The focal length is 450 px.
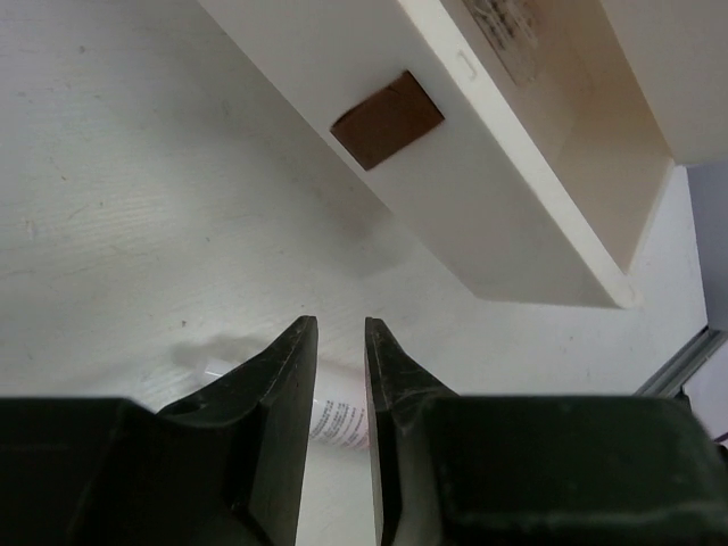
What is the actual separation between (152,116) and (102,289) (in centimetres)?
8.9

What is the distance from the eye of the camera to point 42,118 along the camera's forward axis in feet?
0.645

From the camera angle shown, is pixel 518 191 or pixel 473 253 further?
pixel 473 253

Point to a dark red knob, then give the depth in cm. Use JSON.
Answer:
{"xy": [387, 120], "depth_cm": 14.8}

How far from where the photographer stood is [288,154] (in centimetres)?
26.5

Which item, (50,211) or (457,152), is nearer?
(457,152)

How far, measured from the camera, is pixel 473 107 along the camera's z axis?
0.445 feet

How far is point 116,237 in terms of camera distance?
213 mm

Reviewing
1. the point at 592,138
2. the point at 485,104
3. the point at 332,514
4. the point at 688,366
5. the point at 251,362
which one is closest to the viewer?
the point at 251,362

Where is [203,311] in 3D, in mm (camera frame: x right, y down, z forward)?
(-80, 18, 235)

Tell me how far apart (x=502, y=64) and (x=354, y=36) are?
122 mm

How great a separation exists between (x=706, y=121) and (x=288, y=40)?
0.597 ft

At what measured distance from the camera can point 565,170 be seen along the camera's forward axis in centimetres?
25.0

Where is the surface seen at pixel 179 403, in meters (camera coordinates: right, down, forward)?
(-0.031, 0.022, 0.077)

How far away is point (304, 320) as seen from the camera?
148 mm

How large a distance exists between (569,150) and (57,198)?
265 millimetres

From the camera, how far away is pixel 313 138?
274mm

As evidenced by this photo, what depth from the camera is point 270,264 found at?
0.843 ft
